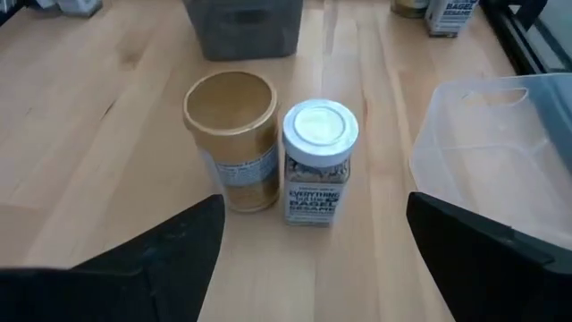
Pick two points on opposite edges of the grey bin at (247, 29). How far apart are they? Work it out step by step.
Physical size: about 12.0 cm
Edges: (195, 30), (298, 30)
Apparent size = 298 - 195 = 103 px
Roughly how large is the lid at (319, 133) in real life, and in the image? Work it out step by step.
Physical size: about 4.3 cm
Edges: (282, 133), (357, 133)
Apparent size = 357 - 282 = 75 px
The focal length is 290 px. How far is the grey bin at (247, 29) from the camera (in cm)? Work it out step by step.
Distance from the camera = focal length * physical size / apparent size = 290 * 12.0 / 103 = 33.8 cm
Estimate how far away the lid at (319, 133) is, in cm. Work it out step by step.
Distance from the camera = focal length * physical size / apparent size = 290 * 4.3 / 75 = 16.6 cm
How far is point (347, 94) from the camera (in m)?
0.338
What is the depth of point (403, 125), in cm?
31.1
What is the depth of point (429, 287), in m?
0.221
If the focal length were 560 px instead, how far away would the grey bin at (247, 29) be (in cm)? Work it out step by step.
Distance from the camera = focal length * physical size / apparent size = 560 * 12.0 / 103 = 65.2 cm
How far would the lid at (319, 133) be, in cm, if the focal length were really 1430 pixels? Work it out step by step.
Distance from the camera = focal length * physical size / apparent size = 1430 * 4.3 / 75 = 82.0 cm
